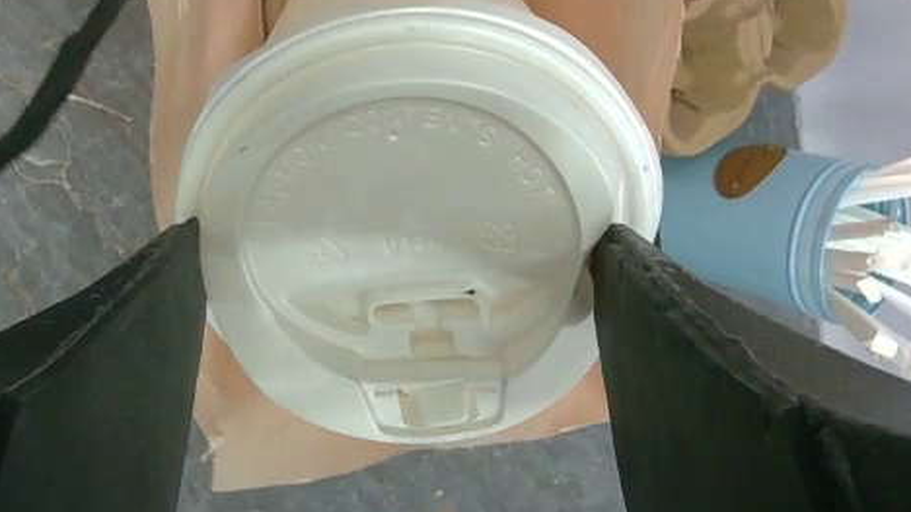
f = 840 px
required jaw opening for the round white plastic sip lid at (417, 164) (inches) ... 3.0
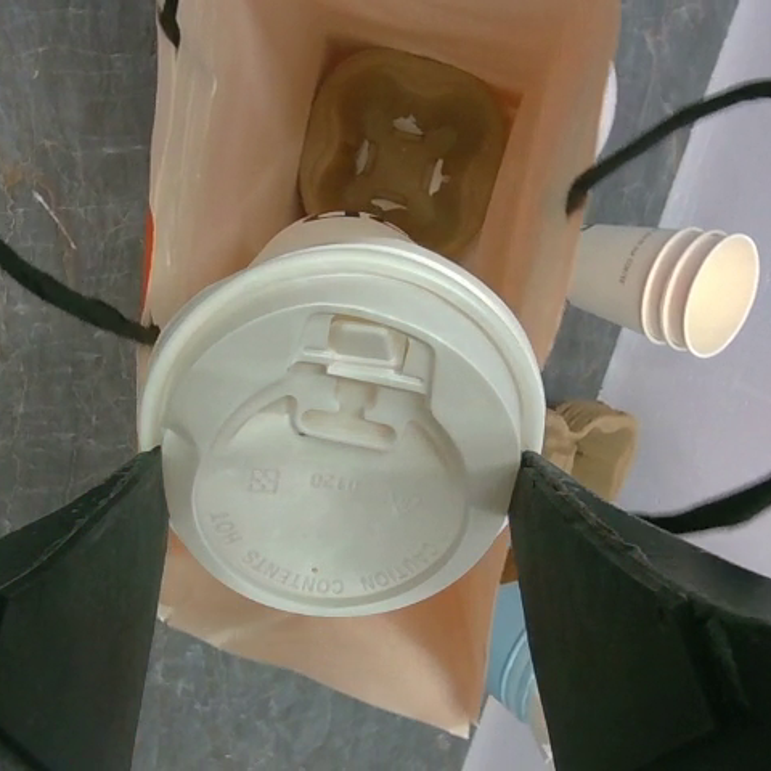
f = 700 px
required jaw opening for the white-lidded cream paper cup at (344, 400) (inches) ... 3.3
